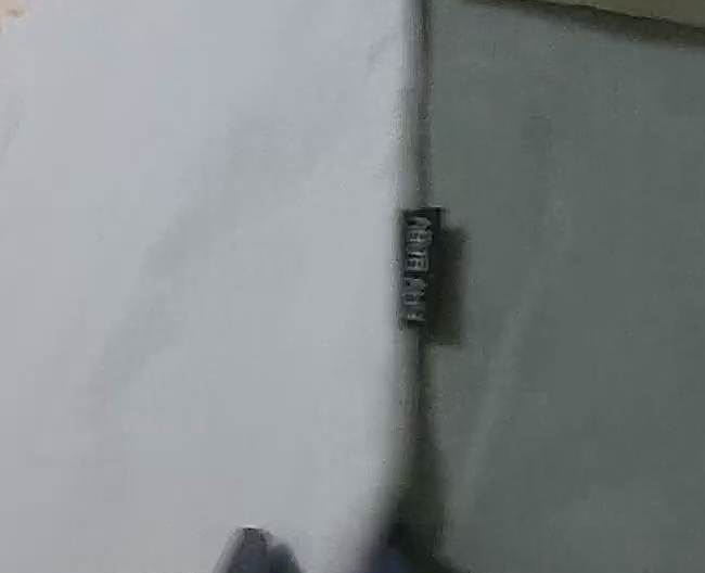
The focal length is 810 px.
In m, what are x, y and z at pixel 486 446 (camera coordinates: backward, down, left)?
(-0.164, 0.033, -0.028)

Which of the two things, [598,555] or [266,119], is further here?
[266,119]

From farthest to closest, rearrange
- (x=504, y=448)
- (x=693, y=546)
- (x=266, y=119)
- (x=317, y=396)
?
(x=266, y=119) > (x=317, y=396) > (x=504, y=448) > (x=693, y=546)

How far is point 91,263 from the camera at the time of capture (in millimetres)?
253

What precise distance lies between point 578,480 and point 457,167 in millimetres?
80

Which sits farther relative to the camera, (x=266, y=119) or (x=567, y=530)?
(x=266, y=119)

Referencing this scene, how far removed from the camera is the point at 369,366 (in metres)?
0.18

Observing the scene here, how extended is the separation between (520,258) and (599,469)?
0.05m

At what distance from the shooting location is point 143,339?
0.23 meters

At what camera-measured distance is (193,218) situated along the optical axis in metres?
0.23

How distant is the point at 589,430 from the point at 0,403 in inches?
7.75

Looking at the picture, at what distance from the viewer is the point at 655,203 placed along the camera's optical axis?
16.1 cm

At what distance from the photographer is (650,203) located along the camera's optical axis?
162mm

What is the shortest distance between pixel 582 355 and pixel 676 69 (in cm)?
6.9

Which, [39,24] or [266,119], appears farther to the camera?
[39,24]

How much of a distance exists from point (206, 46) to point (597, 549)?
197 mm

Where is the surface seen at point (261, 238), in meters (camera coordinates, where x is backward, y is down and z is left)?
(-0.216, -0.013, 0.024)

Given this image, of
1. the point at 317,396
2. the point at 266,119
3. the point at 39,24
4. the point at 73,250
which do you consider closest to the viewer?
the point at 317,396

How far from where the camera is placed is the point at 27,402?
0.25m

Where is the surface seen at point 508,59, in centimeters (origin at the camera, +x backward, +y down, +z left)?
(-19.6, -5.7, -3.9)

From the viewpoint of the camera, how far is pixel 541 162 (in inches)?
7.09

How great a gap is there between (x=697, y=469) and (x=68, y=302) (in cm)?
19.6

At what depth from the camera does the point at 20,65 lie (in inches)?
12.96
